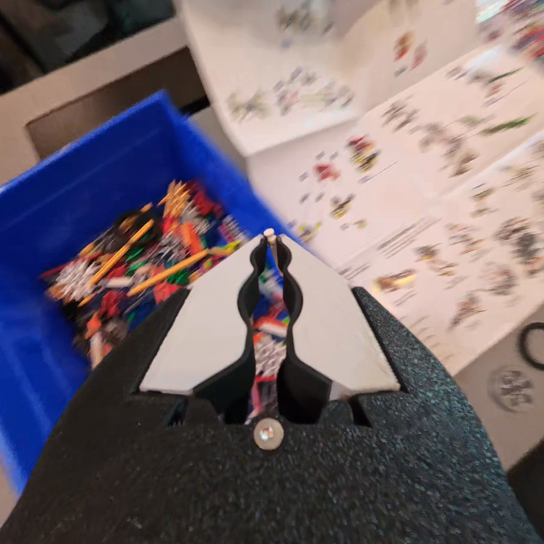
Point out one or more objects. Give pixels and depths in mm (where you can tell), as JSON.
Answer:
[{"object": "thin white rod", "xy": [270, 235]}, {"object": "sheet", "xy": [401, 157], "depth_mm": 309}, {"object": "blue bin", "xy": [63, 184], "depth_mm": 223}, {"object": "tyre", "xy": [543, 346], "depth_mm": 254}]

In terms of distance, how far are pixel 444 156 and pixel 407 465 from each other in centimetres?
35.5

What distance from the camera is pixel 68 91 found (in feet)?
1.165

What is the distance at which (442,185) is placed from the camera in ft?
0.972

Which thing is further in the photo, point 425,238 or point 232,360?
point 425,238

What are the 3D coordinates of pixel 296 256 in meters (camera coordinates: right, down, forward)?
(0.011, -0.007, 0.113)

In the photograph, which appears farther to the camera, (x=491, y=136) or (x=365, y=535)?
(x=491, y=136)

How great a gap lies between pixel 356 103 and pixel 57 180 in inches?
13.10

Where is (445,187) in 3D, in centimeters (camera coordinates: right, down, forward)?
(19.8, -9.7, 29.5)

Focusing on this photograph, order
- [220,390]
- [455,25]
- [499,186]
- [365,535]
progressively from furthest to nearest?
1. [455,25]
2. [499,186]
3. [220,390]
4. [365,535]

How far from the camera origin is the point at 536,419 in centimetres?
23.8

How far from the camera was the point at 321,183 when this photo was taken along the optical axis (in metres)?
0.296

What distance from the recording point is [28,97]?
0.355 metres

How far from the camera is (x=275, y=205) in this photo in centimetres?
27.4

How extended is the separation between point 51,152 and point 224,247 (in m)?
0.264

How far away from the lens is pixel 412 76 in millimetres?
326

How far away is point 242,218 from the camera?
0.791ft

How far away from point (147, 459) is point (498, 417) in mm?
313
